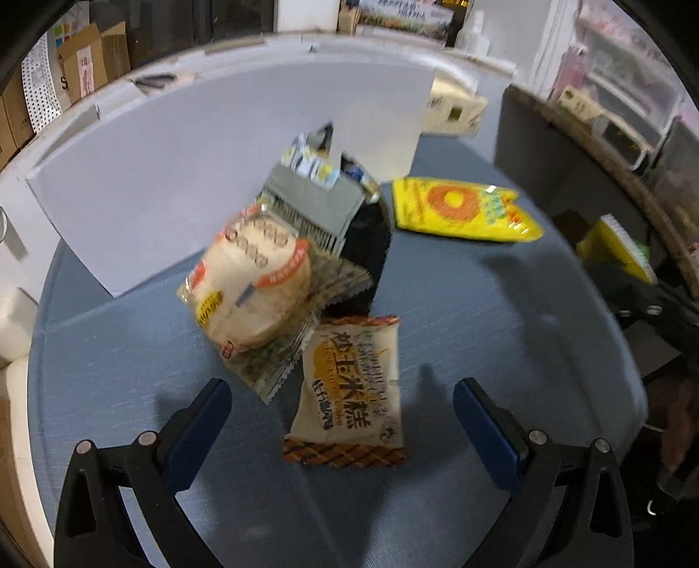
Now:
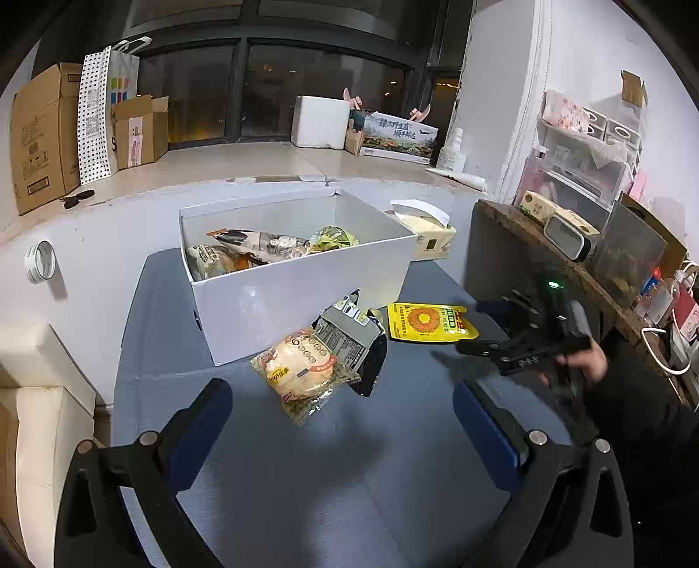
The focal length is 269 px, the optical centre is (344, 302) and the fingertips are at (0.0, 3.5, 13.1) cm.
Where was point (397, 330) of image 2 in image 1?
[409, 215]
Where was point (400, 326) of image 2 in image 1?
[415, 210]
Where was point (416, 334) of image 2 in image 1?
[441, 223]
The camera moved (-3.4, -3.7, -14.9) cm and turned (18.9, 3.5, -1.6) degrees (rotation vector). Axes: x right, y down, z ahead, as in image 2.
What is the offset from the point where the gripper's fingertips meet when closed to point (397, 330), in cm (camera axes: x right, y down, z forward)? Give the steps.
Same point in image 1: (409, 215)
Lens distortion: too large to triangulate
Depth by eye: about 36.4 cm
Right of the camera = (x - centre x) * depth / focal length = (397 - 344) * 36.4 / 269 = 7.2 cm
Down from the camera = (y - centre y) * depth / focal length = (330 - 302) * 36.4 / 269 = 3.8 cm
Offset = (right, down, depth) - fingertips = (7.2, 3.8, 36.4) - (0.0, 3.5, 13.1) = (7.2, 0.3, 23.3) cm
If I closed now, would that point be between the fingertips? no
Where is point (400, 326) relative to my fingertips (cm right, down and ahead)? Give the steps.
Same point in image 1: (415, 210)
Lens distortion: too large to triangulate
Depth by eye: about 36.9 cm
Right of the camera = (x - centre x) * depth / focal length = (400 - 344) * 36.9 / 269 = 7.7 cm
Down from the camera = (y - centre y) * depth / focal length = (326 - 302) * 36.9 / 269 = 3.3 cm
Offset = (right, down, depth) - fingertips = (7.7, 3.3, 36.9) - (0.0, 3.5, 13.1) = (7.7, -0.2, 23.8) cm
If I closed now, would that point be between the fingertips? no
